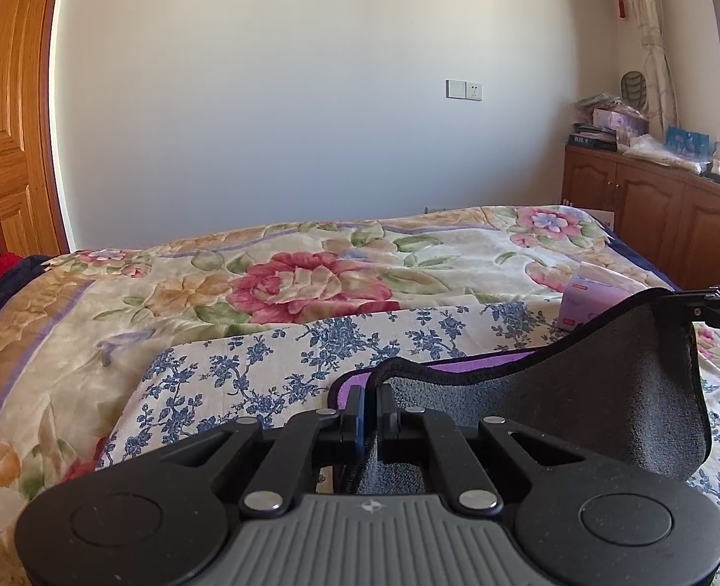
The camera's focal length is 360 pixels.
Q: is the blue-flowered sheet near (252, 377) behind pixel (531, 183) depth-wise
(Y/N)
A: N
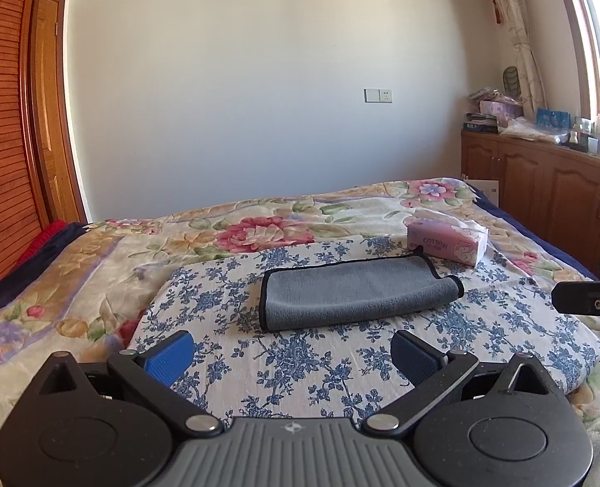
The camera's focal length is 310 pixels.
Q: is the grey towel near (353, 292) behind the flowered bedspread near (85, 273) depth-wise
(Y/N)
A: N
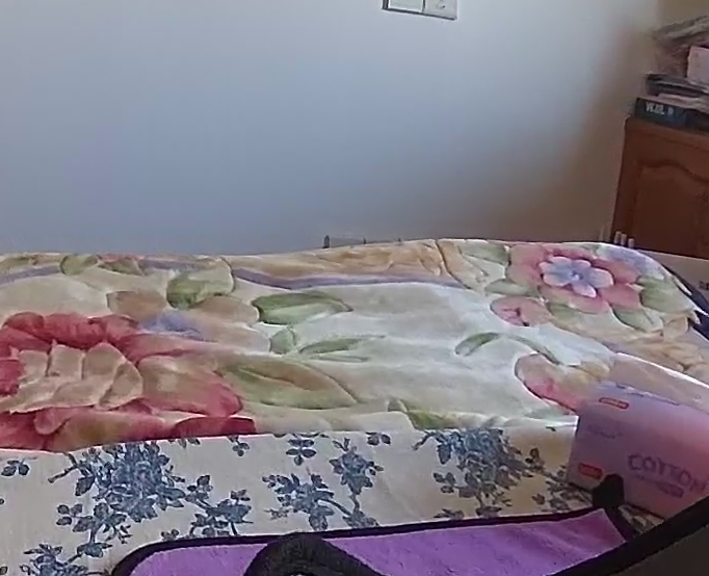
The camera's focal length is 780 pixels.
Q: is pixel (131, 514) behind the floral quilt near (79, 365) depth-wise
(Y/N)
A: N
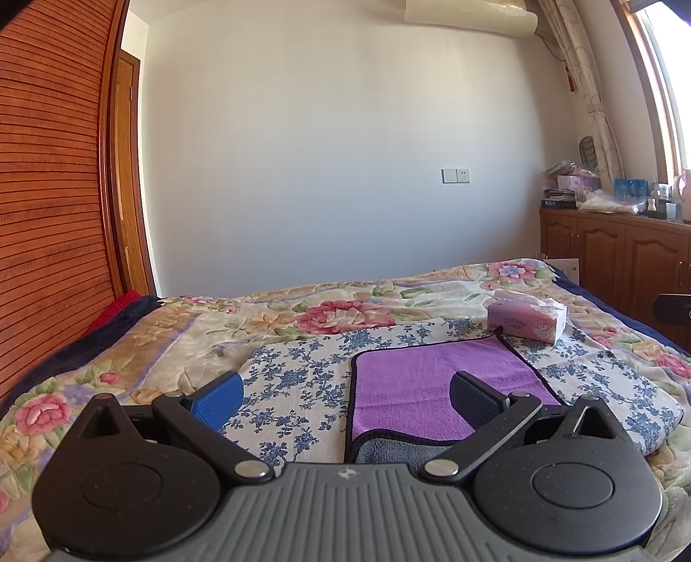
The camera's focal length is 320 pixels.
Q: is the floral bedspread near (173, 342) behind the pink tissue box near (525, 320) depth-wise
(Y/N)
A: Y
